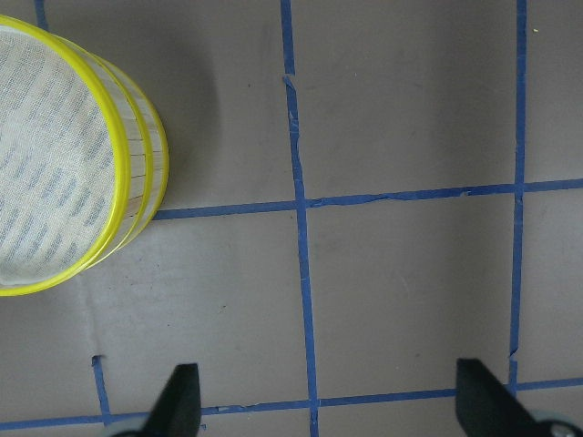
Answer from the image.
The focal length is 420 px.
Please report the distance between the lens and the surface at x=549, y=181.
[a] 0.45 m
[b] 0.21 m
a
What's the range from the camera to the surface at x=195, y=130?
[a] 0.26 m
[b] 0.44 m
b
Depth to the surface at x=532, y=396, please.
[a] 0.99 m
[b] 0.50 m
b
